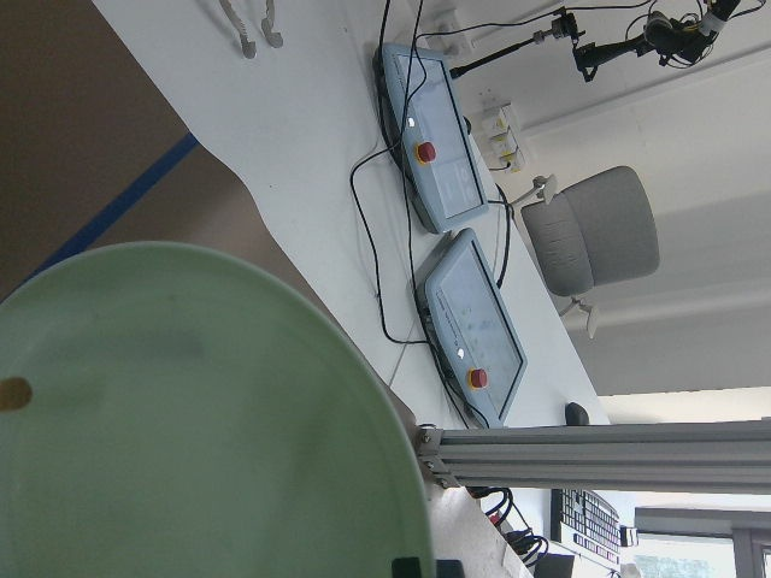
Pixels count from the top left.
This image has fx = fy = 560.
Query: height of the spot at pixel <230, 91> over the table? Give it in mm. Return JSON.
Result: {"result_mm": 0}
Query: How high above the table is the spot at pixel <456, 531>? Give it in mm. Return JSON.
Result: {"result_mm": 104}
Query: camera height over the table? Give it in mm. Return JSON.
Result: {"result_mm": 436}
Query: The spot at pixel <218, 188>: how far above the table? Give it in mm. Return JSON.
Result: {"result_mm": 109}
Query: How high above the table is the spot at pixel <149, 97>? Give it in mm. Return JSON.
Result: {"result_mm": 107}
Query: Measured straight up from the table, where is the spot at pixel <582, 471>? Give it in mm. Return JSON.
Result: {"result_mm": 271}
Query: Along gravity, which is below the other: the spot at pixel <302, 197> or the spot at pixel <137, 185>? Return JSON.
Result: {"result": "spot at pixel <302, 197>"}
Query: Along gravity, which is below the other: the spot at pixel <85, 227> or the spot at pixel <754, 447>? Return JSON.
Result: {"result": "spot at pixel <85, 227>"}
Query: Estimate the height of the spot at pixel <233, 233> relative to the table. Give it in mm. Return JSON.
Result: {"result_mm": 107}
